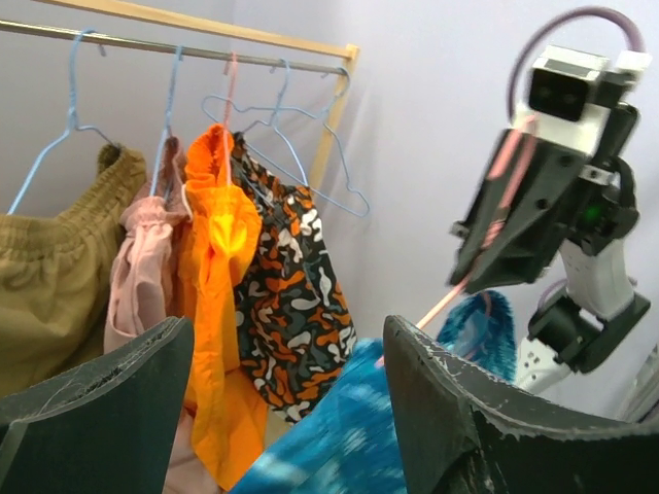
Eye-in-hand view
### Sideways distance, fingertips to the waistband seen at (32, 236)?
Probably 25.2 cm left.

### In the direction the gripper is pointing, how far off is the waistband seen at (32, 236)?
Approximately 20.6 cm.

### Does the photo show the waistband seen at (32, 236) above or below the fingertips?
The waistband seen at (32, 236) appears above the fingertips in the photo.

